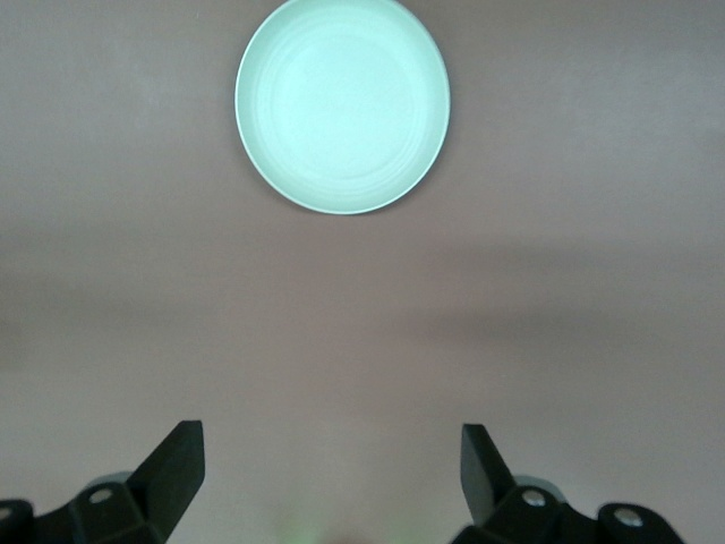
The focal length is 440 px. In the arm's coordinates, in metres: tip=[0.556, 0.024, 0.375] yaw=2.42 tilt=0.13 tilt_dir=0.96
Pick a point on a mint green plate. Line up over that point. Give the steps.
Mint green plate: at (343, 96)
Spot straight below the gripper: (348, 247)
Gap right in the picture ≈ -0.002 m
Gap up in the picture ≈ 0.169 m
Picture right, in the arm's axes = (cos(yaw), sin(yaw)) = (cos(2.42), sin(2.42)) = (-0.751, 0.661)
Picture up, in the arm's axes = (-sin(yaw), cos(yaw)) = (-0.661, -0.751)
Move = gap right * picture right + gap up * picture up = -0.002 * (-0.751, 0.661) + 0.169 * (-0.661, -0.751) = (-0.110, -0.128) m
Goal = tip + move = (0.556, 0.024) + (-0.110, -0.128) = (0.446, -0.104) m
Length of the move = sqrt((-0.110)^2 + (-0.128)^2) = 0.169 m
Lined up already (within 0.02 m)? 0.169 >= 0.02, so no
